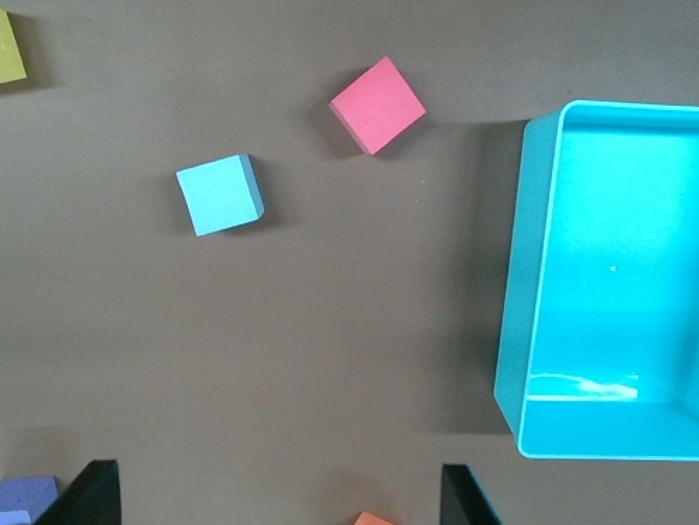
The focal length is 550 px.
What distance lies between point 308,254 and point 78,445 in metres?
0.338

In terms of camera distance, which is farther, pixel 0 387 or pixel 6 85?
pixel 0 387

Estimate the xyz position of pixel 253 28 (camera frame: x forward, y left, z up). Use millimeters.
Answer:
(514, 91, 220)

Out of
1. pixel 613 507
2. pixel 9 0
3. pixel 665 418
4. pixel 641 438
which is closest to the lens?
pixel 9 0

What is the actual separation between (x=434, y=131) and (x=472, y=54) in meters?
0.080

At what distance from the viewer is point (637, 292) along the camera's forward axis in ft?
1.946

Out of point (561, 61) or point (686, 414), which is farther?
point (686, 414)

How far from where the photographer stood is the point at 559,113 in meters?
0.455

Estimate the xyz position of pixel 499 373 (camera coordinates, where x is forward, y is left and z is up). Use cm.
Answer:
(59.2, -16.0, -11.9)

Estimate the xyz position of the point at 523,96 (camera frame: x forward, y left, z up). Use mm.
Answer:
(546, -169, 162)

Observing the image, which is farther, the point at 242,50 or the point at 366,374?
the point at 366,374

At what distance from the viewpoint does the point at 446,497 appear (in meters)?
0.141

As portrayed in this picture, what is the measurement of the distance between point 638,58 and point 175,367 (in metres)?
0.563

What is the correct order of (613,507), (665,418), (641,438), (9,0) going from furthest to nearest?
(613,507), (665,418), (641,438), (9,0)

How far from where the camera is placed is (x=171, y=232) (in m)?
0.547

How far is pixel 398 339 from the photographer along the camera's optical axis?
1.932 feet

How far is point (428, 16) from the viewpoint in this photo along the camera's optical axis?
1.718 feet

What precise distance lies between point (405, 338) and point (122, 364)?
1.006 feet

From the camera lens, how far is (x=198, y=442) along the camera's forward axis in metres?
0.597

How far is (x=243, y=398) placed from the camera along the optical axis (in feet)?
1.937

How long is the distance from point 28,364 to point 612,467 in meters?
0.667

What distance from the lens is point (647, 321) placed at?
60.0 centimetres

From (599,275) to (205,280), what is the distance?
413mm
